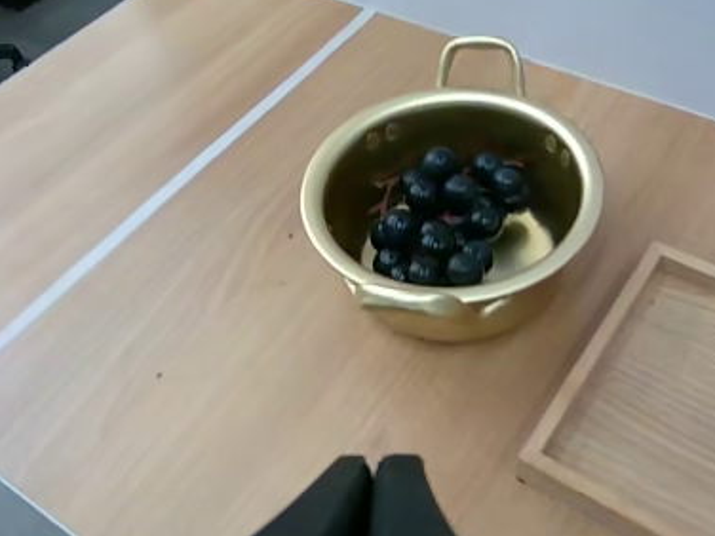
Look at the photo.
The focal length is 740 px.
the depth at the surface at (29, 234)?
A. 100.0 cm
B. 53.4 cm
B
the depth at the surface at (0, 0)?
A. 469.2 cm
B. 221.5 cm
B
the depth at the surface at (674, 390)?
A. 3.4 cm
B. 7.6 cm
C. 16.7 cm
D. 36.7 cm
D
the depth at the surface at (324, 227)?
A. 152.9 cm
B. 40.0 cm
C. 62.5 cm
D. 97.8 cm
B
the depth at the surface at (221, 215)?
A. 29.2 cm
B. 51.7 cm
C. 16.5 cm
B
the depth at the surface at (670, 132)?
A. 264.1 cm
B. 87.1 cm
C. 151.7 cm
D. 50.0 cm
D
